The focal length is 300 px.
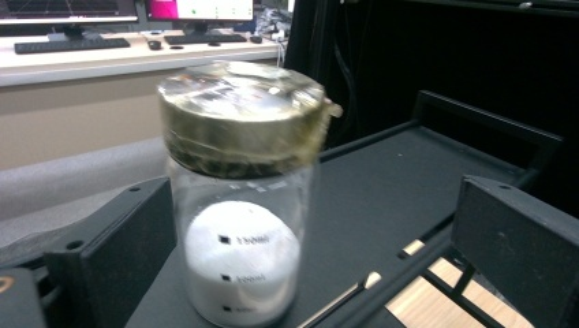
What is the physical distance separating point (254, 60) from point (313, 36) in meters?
0.62

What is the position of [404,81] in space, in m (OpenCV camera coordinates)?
(0.401, -0.289, 1.028)

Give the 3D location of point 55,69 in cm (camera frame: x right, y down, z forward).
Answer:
(-87.1, -35.5, 109.4)

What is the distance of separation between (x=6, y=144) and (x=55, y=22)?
142.5 cm

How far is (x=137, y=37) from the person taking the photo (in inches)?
69.40

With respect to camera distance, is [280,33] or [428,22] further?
[280,33]

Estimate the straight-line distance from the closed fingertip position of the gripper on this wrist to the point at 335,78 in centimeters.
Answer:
121.6

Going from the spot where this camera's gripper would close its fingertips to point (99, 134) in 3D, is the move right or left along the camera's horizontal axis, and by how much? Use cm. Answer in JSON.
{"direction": "left", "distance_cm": 84.1}

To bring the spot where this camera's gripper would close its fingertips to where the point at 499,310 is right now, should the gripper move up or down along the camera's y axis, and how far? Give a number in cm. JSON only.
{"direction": "down", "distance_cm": 23.6}

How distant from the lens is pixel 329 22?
1.14m

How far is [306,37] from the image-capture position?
1268 mm

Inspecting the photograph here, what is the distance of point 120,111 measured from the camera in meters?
1.28

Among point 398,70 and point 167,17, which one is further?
point 167,17

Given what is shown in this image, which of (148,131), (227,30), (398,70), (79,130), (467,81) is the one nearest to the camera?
(467,81)

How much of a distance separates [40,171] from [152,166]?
2.038 ft

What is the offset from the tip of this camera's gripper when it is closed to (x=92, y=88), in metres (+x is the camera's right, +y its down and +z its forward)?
(-0.786, -0.308, 1.045)

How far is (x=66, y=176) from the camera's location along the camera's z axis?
175.1 centimetres

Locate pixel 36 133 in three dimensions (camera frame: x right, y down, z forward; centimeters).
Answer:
(-97.0, -12.0, 112.7)

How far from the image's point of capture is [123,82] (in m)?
1.25

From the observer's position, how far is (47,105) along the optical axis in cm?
110.8

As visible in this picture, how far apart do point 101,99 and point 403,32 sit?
117.9cm

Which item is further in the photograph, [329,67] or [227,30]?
[227,30]

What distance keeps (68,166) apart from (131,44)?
84.9cm

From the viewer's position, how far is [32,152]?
114.7 cm

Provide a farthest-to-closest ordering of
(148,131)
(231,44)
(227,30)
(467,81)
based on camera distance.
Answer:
(227,30), (231,44), (148,131), (467,81)

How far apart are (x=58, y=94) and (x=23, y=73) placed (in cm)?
11.3

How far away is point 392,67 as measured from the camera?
1.05 metres
